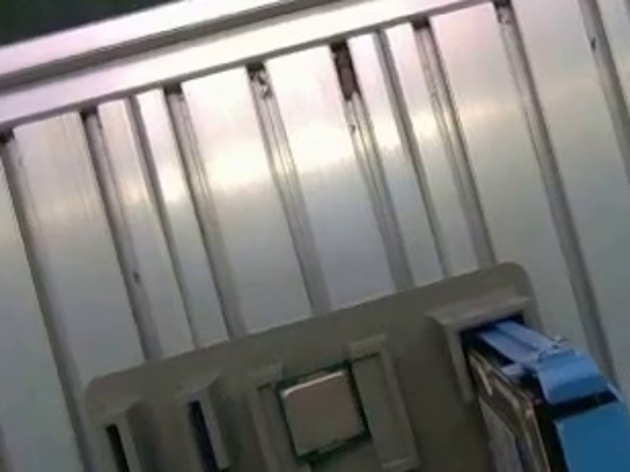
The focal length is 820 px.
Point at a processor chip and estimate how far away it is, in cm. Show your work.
Location: (326, 413)
Opposite edges: (311, 376), (333, 451)
Apparent size = √((333 - 311)² + (451 - 376)²) = 78 px
Actual size ≈ 3.4 cm
Distance from the camera = focal length × actual size / apparent size = 820 × 3.4 / 78 = 35.7 cm
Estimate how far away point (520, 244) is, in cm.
38.0
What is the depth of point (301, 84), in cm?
37.9
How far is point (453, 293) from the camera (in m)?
0.371
